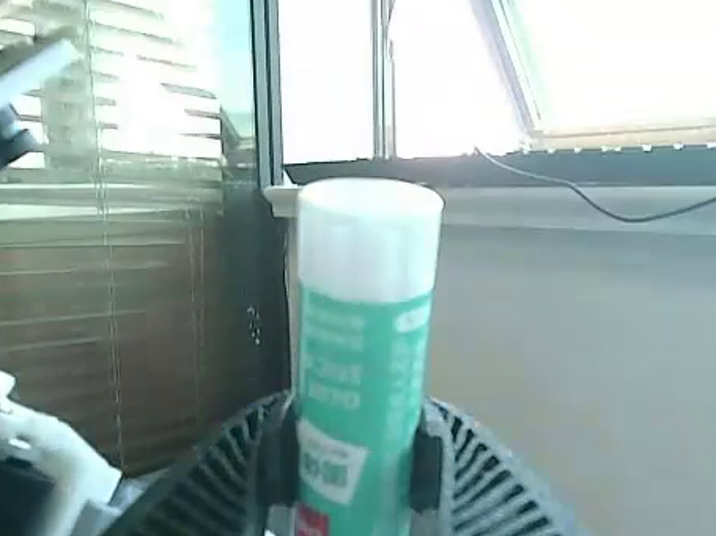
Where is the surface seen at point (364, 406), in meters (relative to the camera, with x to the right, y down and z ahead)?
(0.001, 0.022, 0.112)

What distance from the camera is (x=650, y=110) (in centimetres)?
84.3

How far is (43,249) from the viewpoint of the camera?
0.706 m

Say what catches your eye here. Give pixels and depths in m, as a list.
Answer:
- glue stick (354, 450): 0.114 m

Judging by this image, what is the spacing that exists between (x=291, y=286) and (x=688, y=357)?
0.453 meters

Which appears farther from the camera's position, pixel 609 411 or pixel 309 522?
pixel 609 411

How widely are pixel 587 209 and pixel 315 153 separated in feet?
1.492

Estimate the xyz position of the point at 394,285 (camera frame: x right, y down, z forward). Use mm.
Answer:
(5, 3, 107)

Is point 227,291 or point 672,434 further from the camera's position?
point 227,291

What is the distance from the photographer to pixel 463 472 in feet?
0.341

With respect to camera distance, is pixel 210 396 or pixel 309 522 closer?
pixel 309 522

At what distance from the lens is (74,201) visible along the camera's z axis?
0.724 meters

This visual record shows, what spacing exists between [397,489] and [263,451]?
0.024 meters

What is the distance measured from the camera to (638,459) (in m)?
0.500

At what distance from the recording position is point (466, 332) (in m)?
0.614

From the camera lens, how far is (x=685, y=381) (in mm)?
472

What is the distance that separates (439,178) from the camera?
0.592 meters

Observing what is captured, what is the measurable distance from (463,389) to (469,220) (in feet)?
0.496
